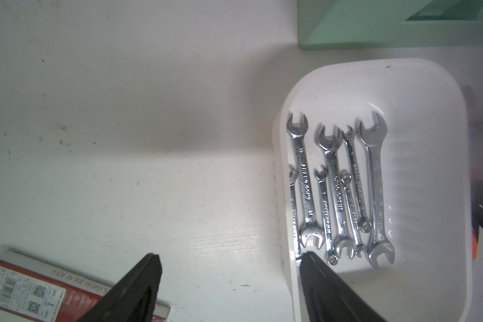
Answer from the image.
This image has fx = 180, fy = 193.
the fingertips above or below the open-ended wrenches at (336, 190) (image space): below
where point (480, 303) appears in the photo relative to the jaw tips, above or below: below
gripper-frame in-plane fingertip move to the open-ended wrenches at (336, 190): right: 12.4 cm, down: 4.1 cm
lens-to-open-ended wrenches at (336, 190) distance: 21.6 cm
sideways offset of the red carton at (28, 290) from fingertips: left: 21.6 cm
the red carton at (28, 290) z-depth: 18.9 cm
